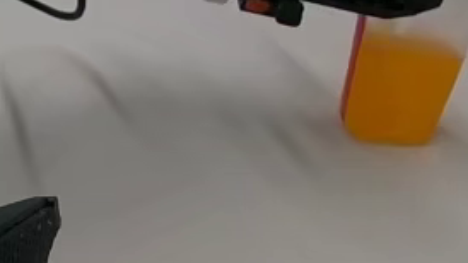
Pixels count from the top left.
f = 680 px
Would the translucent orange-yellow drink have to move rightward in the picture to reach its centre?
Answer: No.
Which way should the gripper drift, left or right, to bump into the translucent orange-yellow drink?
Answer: Right.
